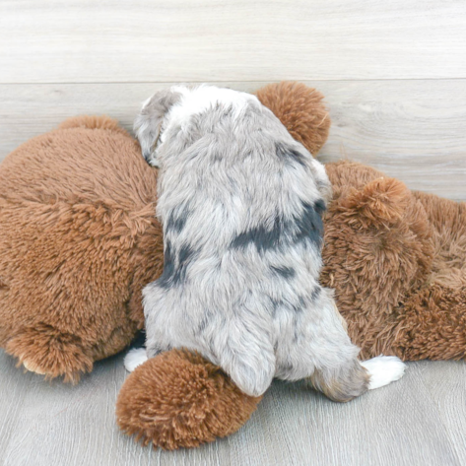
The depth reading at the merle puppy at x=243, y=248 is 27.0 inches.
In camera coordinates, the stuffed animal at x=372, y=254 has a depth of 29.5 inches.
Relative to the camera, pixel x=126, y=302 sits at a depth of 29.7 inches.
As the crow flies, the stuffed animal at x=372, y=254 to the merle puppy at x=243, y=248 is 5.0 inches.
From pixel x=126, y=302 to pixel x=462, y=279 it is 11.6 inches.
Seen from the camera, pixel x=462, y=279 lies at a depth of 30.9 inches.
